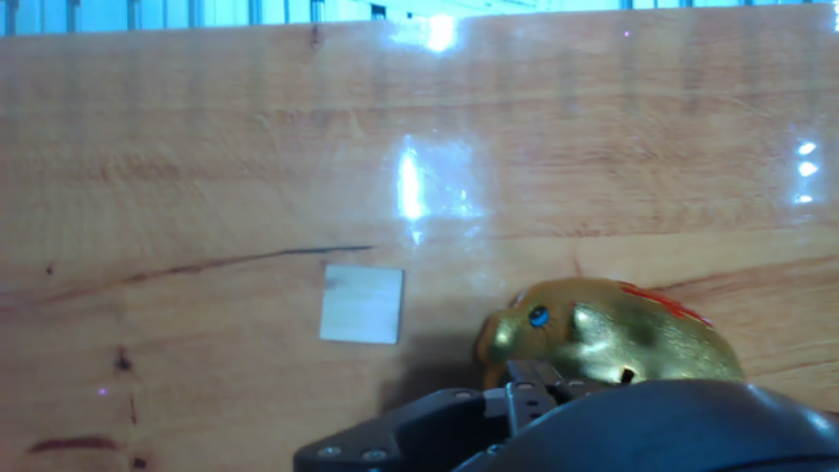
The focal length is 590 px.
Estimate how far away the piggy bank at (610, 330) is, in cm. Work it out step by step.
Physical size ~ 13.6 cm
Edges: (479, 335), (714, 327)
Size in the image = sqrt((714 - 479)**2 + (335 - 327)**2) = 235 px
Depth = focal length * physical size / size in the image = 590 * 13.6 / 235 = 34.1 cm
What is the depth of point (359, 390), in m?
0.431
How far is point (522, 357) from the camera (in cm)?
34.4
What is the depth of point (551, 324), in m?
0.345
